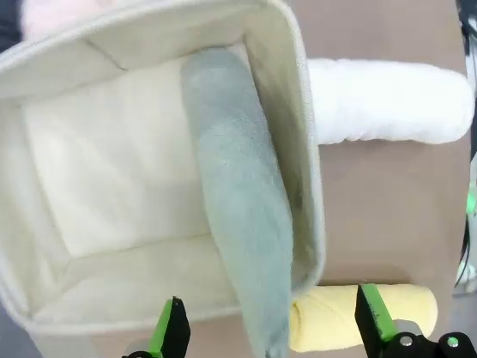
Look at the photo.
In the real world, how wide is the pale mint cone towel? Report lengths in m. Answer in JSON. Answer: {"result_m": 0.058}
